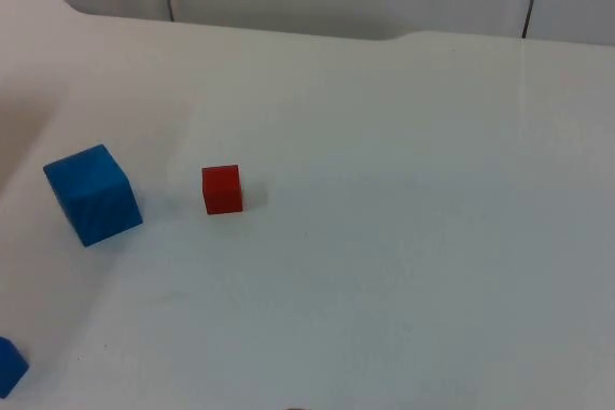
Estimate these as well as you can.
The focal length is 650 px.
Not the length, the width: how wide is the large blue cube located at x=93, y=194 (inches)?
2.0

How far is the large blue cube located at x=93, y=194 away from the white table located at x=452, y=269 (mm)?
279

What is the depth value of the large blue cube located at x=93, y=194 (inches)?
19.4

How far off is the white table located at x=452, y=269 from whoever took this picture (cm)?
51.5

